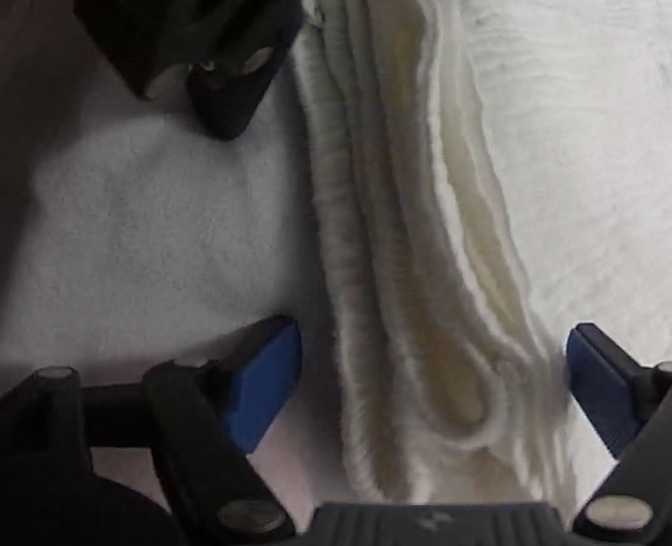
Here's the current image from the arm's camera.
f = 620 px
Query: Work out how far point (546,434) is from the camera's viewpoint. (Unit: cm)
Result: 13.1
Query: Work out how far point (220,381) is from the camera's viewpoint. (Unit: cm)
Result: 10.1
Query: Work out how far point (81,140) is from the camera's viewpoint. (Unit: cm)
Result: 12.2
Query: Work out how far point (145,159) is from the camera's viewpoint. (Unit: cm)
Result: 13.0
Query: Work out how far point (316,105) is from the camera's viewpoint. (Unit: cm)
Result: 14.5
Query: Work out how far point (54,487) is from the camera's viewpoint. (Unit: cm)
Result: 6.2
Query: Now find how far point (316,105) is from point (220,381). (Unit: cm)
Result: 7.4
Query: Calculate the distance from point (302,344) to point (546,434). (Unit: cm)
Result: 6.0
